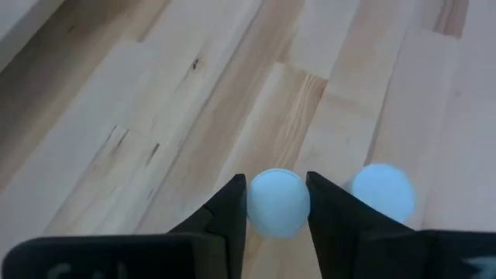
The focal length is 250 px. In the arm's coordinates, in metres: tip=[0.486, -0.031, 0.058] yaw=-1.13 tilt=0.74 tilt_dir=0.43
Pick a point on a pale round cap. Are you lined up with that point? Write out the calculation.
Pale round cap: at (277, 197)
Spot straight below the gripper: (273, 185)
Error right in the image ≈ 0.001 m
Error up in the image ≈ -0.007 m
Image right, in the arm's axes = (cos(yaw), sin(yaw)) = (cos(-1.13), sin(-1.13)) = (0.427, -0.904)
Image up, in the arm's axes = (-sin(yaw), cos(yaw)) = (0.904, 0.427)
Move = error right * image right + error up * image up = 0.001 * (0.427, -0.904) + (-0.007) * (0.904, 0.427) = (-0.006, -0.004) m
New position = tip + move = (0.486, -0.031) + (-0.006, -0.004) = (0.480, -0.035) m
Distance to move = sqrt((-0.006)^2 + (-0.004)^2) = 0.007 m
Lined up (within 0.02 m)? 0.007 < 0.02, so yes
